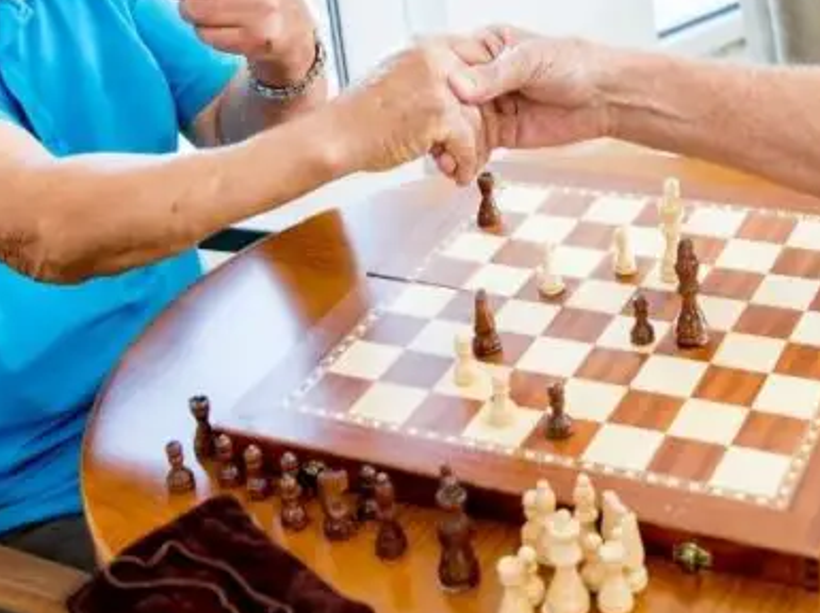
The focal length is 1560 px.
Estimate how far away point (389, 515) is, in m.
1.16
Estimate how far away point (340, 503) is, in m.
1.19
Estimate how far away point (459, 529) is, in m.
1.12
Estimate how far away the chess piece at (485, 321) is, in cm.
137.8
